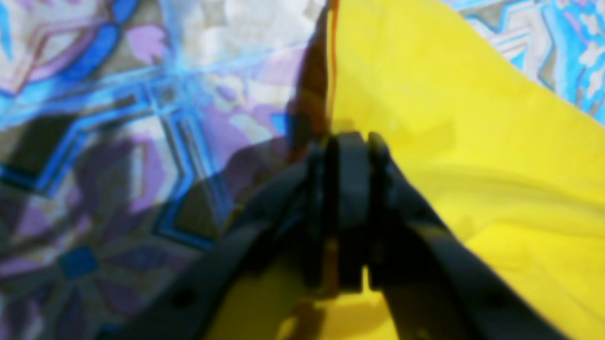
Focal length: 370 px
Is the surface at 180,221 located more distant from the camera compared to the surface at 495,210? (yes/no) no
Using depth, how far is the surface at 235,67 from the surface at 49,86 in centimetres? 5.2
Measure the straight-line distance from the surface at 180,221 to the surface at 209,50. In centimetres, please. 5.6
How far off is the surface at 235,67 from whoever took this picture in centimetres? 12.9
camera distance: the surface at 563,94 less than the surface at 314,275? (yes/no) no
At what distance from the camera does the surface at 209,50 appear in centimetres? 12.6
